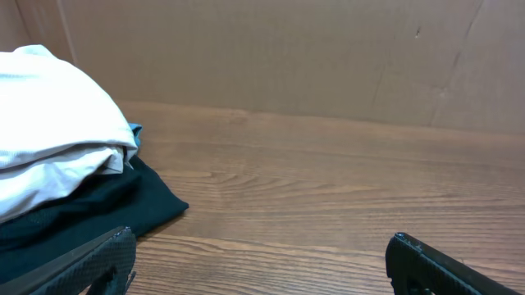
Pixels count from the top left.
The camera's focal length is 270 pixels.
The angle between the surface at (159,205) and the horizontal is 23 degrees.
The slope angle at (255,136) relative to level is 0 degrees.
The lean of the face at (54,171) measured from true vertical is 27 degrees.
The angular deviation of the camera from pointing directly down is 59 degrees.
